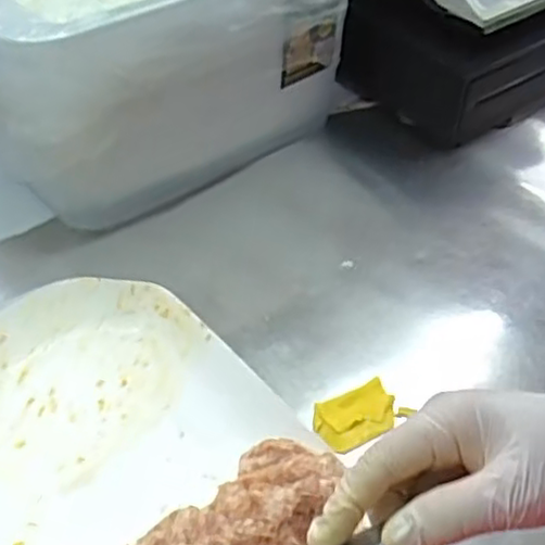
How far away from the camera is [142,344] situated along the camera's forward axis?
1.963 ft

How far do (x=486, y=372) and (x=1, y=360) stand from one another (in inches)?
15.34

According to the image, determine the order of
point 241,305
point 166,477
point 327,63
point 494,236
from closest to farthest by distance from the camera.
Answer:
point 166,477
point 241,305
point 494,236
point 327,63

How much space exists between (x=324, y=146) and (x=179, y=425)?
0.399m

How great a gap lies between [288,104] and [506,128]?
272 mm

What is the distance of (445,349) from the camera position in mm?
613

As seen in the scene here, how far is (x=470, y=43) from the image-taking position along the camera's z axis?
75.2cm

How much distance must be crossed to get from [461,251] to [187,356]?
289 mm

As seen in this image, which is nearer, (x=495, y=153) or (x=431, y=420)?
(x=431, y=420)

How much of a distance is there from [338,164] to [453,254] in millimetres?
183

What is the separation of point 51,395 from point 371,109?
506 millimetres

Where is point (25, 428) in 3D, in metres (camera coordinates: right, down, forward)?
(-0.180, 0.115, 0.551)

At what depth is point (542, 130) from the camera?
0.874m

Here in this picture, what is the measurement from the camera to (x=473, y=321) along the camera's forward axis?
63.7cm

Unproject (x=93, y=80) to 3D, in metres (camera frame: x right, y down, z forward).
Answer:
(-0.137, -0.147, 0.594)

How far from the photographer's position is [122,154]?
669 mm

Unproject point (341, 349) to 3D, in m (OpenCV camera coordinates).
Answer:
(0.058, 0.064, 0.607)

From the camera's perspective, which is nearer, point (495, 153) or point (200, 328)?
point (200, 328)

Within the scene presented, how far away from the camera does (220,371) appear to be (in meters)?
0.566

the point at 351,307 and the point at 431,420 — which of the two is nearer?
the point at 431,420

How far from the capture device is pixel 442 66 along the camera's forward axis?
0.757 m

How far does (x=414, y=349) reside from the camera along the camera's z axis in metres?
0.610

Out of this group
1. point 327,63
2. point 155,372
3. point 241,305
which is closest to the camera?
point 155,372
